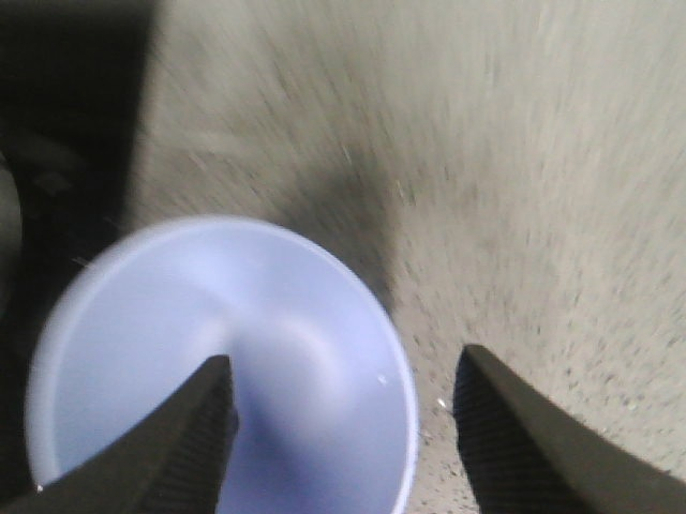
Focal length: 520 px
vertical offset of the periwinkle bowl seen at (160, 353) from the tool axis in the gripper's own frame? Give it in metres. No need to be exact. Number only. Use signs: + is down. 0.07
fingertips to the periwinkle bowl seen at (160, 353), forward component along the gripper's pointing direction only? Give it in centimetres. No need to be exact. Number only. 12
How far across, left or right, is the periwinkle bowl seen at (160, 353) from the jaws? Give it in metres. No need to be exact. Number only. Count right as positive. -0.09
